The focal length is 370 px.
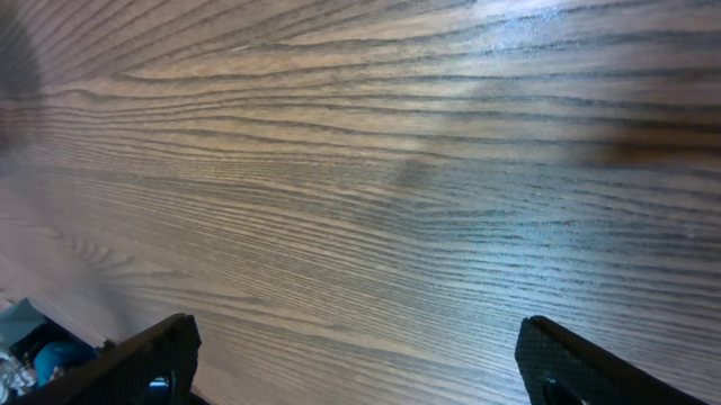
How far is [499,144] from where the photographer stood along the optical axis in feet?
0.427

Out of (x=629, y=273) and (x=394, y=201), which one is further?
(x=394, y=201)

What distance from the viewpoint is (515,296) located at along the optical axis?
15.3 centimetres

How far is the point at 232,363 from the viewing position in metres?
0.342

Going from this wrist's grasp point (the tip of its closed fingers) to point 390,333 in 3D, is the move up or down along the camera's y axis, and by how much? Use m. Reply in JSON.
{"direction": "down", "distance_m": 0.040}

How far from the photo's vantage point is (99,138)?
0.958ft

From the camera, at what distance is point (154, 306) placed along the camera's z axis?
388 millimetres

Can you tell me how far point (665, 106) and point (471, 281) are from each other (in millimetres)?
94

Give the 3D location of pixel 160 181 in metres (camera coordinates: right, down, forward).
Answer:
(-0.146, -0.014, 0.269)

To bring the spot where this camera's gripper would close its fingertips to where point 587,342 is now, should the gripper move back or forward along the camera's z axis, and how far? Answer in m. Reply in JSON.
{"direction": "back", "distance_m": 0.020}

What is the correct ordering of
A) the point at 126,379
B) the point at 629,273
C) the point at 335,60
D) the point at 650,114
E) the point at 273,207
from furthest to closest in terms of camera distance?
1. the point at 273,207
2. the point at 335,60
3. the point at 629,273
4. the point at 650,114
5. the point at 126,379

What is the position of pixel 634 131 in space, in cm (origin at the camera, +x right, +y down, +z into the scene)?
(8.3, -2.1, 10.8)

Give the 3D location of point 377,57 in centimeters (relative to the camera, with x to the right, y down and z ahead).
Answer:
(0.8, -5.5, 14.1)

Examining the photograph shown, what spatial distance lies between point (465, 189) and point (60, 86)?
32.9cm

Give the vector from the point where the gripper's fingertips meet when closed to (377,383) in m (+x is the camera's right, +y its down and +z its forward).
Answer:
(0.013, 0.082, 0.138)

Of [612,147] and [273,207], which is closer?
[612,147]

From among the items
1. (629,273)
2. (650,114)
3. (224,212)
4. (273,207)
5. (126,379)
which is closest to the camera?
(126,379)

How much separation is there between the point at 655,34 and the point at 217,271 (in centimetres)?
28.0

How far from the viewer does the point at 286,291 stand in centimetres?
24.2

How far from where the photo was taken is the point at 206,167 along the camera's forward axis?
0.230 metres

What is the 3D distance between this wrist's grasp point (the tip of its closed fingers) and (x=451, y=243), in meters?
0.078

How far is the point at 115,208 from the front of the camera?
0.333 m

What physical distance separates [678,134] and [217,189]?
0.224 metres

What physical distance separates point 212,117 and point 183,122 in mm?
29

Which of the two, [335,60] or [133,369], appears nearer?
[133,369]

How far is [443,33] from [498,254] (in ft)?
0.288

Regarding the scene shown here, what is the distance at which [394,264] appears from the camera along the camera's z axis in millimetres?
181
